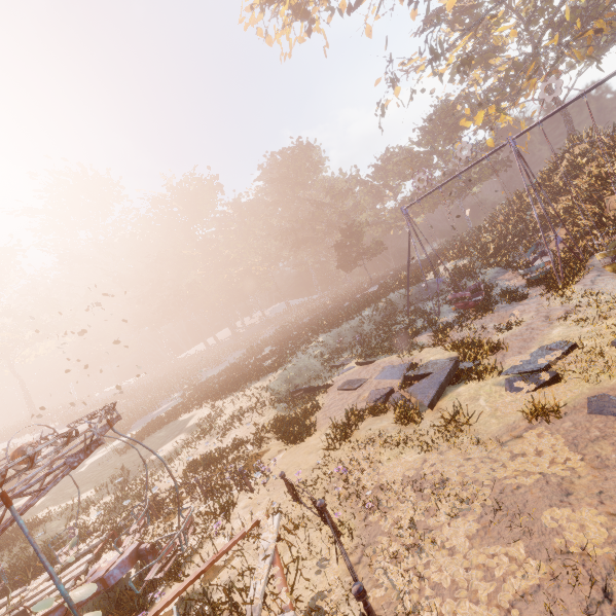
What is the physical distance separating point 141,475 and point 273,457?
9265 mm

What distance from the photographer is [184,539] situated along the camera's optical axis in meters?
5.69

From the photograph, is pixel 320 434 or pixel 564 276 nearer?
pixel 320 434

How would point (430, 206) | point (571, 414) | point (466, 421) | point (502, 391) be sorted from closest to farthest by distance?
point (571, 414) → point (466, 421) → point (502, 391) → point (430, 206)

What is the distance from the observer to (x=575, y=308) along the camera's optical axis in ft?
34.1

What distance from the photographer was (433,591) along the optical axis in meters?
4.15

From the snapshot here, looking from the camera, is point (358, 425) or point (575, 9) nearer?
point (358, 425)

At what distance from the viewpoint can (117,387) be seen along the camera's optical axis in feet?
66.1

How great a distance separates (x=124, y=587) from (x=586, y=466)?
1009 centimetres

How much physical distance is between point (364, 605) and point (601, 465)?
13.7 ft

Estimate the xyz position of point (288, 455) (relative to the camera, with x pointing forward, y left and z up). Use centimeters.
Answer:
(1018, 59, -457)

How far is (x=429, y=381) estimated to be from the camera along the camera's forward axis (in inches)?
394

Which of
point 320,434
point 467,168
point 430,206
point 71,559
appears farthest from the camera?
point 430,206

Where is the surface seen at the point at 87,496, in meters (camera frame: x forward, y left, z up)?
(15.34, 10.13, -8.69)

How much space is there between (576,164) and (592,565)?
27.5 m

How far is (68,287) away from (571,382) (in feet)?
205

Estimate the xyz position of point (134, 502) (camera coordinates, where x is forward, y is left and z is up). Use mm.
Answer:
(12531, 6548, -7356)

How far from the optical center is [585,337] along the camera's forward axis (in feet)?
28.1

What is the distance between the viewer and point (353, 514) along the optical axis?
6.14 m

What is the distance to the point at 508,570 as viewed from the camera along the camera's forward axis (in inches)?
155

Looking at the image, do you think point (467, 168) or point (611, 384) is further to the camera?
point (467, 168)

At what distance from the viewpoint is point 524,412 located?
6.56 meters

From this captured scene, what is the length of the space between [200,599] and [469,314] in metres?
14.2
